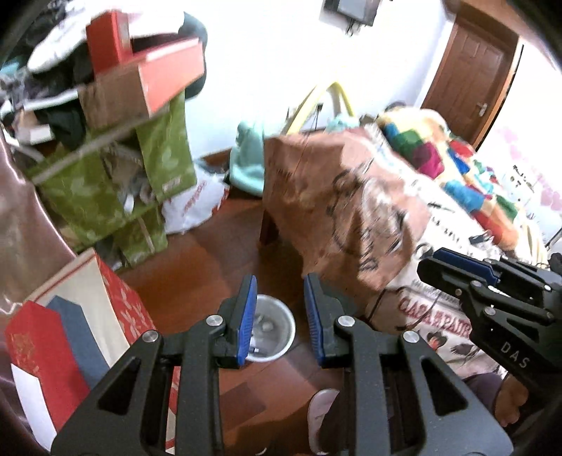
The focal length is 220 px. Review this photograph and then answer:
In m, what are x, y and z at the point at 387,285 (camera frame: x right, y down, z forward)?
(0.225, 0.126, 0.405)

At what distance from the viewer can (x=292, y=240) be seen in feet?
1.963

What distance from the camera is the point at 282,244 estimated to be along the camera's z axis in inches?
35.87

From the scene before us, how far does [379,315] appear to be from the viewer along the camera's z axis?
43.4 centimetres

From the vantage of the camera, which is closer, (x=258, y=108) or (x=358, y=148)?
(x=358, y=148)

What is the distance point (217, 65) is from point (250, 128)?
1.173 feet

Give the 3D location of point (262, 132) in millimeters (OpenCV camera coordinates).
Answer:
(-77, -390, 831)

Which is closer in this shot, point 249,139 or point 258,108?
point 249,139

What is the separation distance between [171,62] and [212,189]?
60.6cm

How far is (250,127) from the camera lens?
0.821 metres

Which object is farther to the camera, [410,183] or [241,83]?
[241,83]

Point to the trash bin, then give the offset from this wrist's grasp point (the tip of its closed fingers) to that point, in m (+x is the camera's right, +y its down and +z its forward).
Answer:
[270,328], offset (-0.033, 0.301, 0.521)

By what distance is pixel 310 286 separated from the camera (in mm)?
104

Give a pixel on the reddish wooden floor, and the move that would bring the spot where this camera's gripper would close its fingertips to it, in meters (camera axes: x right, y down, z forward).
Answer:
(225,253), offset (-0.222, 0.072, 0.706)

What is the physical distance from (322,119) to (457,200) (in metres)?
1.140

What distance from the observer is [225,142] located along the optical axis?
1.093 metres

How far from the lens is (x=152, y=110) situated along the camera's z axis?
0.852ft

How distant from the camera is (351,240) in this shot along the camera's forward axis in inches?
17.28

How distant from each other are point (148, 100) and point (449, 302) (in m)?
0.699
